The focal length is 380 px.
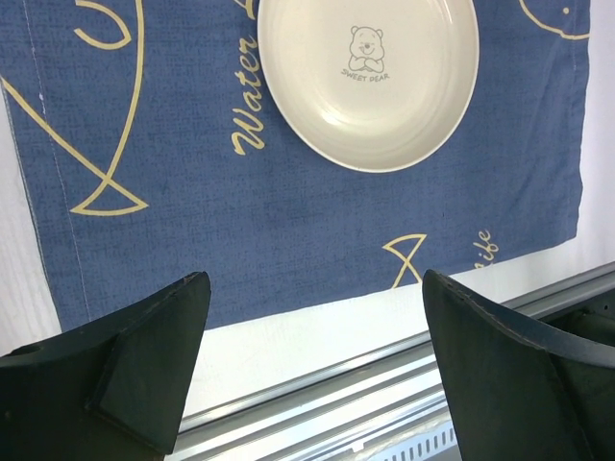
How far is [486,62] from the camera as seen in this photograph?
363 mm

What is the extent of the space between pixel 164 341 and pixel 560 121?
466mm

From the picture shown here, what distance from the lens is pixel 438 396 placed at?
0.42m

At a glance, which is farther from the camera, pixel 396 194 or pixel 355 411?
pixel 355 411

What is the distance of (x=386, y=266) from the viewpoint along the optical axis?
0.36 meters

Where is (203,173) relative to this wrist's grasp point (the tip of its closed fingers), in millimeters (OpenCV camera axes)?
(-85, -63, 138)

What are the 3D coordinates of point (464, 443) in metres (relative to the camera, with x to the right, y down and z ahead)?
(0.044, 0.061, 0.107)

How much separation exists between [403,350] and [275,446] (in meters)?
0.16

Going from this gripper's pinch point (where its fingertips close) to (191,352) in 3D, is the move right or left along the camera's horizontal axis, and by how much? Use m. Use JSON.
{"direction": "left", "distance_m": 0.042}

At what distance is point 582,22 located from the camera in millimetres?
397

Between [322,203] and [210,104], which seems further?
[322,203]

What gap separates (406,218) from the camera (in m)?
0.36

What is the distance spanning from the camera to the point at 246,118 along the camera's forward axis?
29.1cm

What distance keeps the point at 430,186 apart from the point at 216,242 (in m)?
0.21

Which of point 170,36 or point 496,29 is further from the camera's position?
point 496,29

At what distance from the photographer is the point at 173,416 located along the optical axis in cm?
11.2

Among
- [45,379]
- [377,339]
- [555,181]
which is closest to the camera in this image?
[45,379]

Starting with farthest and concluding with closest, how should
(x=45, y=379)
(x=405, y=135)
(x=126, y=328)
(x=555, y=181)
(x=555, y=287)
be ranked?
1. (x=555, y=287)
2. (x=555, y=181)
3. (x=405, y=135)
4. (x=126, y=328)
5. (x=45, y=379)

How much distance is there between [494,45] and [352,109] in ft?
0.56

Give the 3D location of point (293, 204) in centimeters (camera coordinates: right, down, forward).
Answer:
(-1.6, -2.3, 31.8)

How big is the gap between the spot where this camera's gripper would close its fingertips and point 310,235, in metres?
0.18

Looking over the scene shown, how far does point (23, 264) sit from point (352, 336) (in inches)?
10.79

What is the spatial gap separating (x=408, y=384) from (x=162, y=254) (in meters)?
0.29

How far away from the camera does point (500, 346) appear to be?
8.6 centimetres

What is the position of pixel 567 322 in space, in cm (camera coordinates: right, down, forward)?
(32.1, 11.5, 46.7)

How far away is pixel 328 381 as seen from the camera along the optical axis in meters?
0.37

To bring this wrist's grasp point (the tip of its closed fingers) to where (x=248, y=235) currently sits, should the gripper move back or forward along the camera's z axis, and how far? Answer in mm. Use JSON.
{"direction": "forward", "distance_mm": 159}
